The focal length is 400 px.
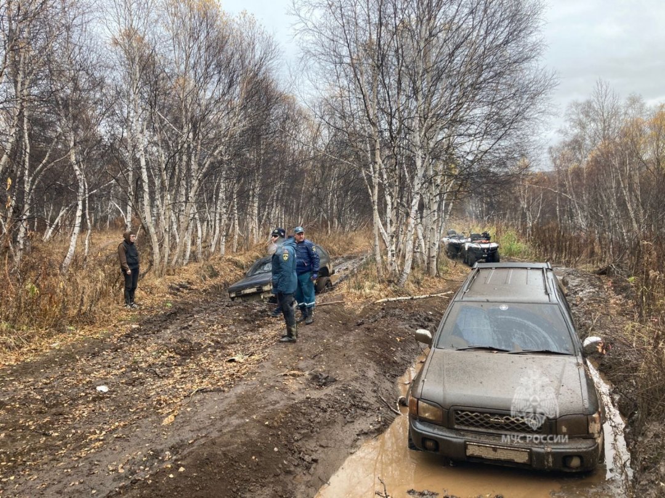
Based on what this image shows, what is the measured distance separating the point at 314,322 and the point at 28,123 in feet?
31.9

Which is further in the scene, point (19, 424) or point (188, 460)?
point (19, 424)

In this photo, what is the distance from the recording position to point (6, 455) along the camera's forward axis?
3447 millimetres

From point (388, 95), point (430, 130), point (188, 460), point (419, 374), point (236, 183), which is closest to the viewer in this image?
point (188, 460)

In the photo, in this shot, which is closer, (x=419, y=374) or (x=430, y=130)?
(x=419, y=374)

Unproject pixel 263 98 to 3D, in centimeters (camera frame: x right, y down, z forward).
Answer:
(-265, -575, 1531)

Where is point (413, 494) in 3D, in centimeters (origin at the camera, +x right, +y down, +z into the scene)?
(68, 206, 335)

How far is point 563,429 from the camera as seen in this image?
10.4 feet

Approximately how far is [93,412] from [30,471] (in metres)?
1.14

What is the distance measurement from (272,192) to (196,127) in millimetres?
9802

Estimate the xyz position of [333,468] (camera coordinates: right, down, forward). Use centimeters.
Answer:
(1, 205, 374)

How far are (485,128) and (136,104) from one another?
1045 cm

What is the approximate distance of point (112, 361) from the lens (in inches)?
231

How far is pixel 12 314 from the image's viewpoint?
640 cm

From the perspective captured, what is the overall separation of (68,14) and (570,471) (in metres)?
12.2

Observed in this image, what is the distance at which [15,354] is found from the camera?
580cm

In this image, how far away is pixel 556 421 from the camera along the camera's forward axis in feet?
10.4

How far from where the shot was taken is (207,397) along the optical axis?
456 cm

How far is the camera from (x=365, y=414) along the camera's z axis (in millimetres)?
4641

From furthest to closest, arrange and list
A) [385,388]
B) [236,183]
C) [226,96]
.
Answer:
[236,183] > [226,96] > [385,388]

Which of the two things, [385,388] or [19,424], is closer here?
[19,424]

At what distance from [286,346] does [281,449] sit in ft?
8.74

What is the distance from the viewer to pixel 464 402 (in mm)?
3383
